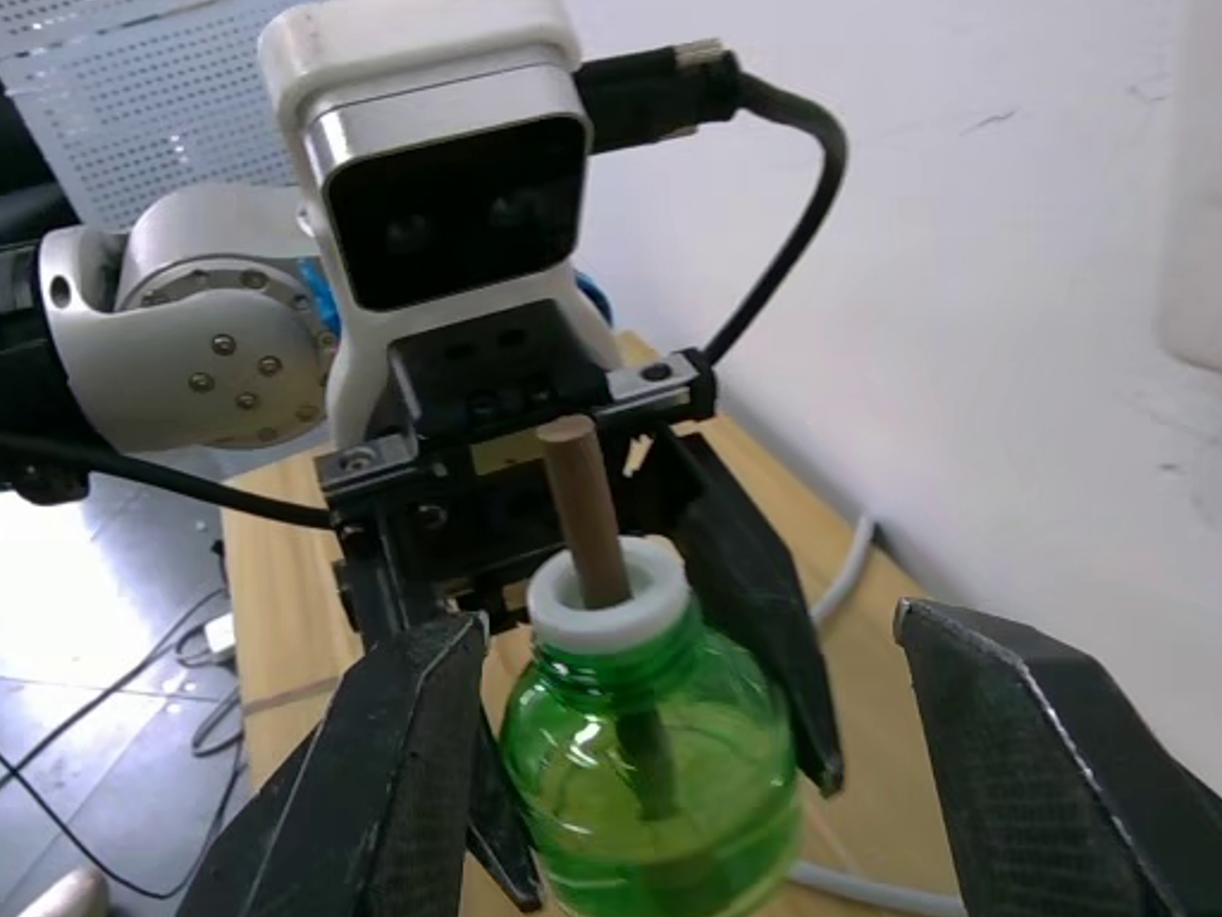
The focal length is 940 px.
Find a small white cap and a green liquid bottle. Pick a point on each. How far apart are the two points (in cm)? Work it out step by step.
Small white cap: pixel (564, 624), depth ≈ 12.1 cm
Green liquid bottle: pixel (645, 743), depth ≈ 12.3 cm
Offset in the image plane ≈ 1.9 cm
Depth offset = 12.3 - 12.1 = 0.2 cm
Total distance = √(offset in the image plane² + depth offset²) = √(1.9² + 0.2²) = 1.9 cm
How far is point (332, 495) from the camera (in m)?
0.167
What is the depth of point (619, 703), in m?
0.123
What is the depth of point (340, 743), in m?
0.072
